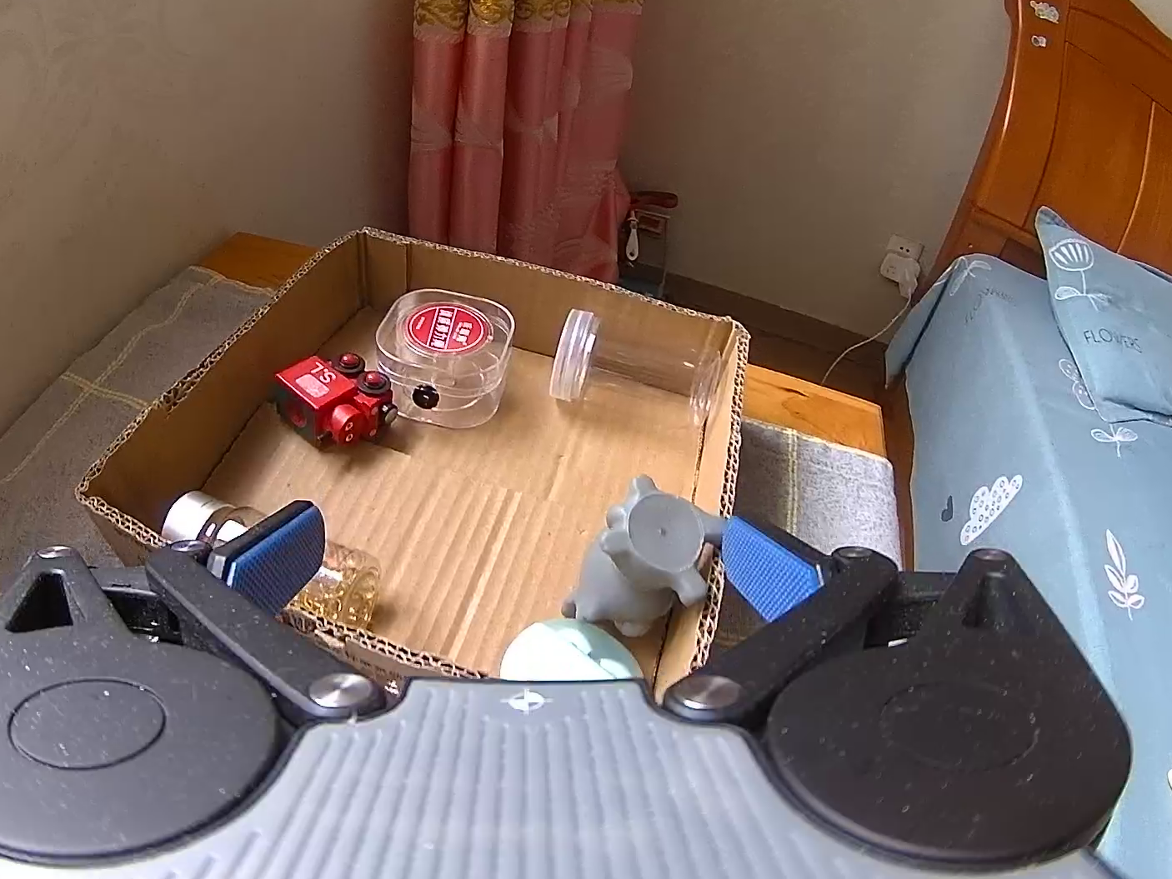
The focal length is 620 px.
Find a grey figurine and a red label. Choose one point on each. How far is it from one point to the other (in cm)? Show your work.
Grey figurine: at (641, 561), depth: about 20.7 cm
Red label: at (438, 327), depth: about 34.7 cm
Difference in the image plane: about 12.7 cm
Depth difference = 34.7 - 20.7 = 14.0 cm
Total distance = sqrt(difference in the image plane^2 + depth difference^2) = sqrt(12.7^2 + 14.0^2) = 18.9 cm
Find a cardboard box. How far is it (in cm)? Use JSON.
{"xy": [479, 523], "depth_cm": 29.5}
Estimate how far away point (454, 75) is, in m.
0.64
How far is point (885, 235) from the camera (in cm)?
118.2
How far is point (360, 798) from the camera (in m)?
0.04
